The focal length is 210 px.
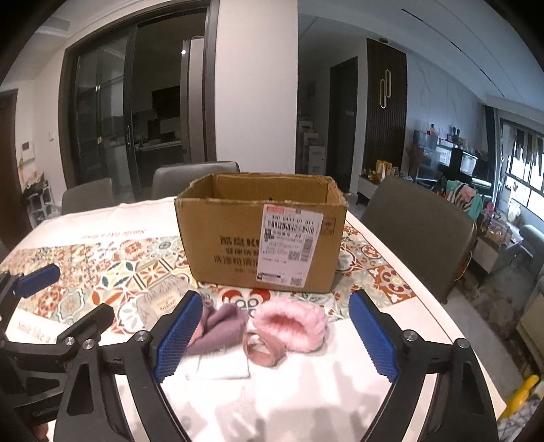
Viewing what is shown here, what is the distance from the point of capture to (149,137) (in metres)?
3.053

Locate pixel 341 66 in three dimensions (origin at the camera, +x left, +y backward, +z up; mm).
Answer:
(-1017, -2343, 2596)

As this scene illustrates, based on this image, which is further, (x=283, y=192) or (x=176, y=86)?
(x=176, y=86)

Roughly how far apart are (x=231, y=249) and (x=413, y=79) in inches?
131.62

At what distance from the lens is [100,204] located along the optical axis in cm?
68.3

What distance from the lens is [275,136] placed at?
55.94 inches

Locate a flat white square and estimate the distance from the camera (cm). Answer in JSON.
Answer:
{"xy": [221, 367], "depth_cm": 20.9}

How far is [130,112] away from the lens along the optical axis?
1168 mm

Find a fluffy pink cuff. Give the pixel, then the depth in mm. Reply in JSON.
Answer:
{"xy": [292, 323], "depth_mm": 246}

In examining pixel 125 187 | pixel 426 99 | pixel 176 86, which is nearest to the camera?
pixel 125 187

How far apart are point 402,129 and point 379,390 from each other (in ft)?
9.986

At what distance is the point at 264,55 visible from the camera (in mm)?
1087

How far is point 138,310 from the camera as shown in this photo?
0.805 ft

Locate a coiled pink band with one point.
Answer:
(265, 349)

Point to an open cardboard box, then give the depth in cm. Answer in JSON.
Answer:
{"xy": [224, 244], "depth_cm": 28.9}

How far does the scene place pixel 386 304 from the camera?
295 millimetres

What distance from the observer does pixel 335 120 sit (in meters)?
3.001

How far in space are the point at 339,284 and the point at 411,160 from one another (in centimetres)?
287.6

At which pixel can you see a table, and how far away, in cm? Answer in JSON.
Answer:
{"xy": [306, 408], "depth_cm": 16.6}

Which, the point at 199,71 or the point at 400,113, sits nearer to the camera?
the point at 199,71

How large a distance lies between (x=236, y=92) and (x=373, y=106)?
1797 mm

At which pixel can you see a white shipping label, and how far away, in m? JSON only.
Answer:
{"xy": [289, 244], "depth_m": 0.278}

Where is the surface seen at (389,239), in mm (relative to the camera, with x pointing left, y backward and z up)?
(-307, -504, -14)
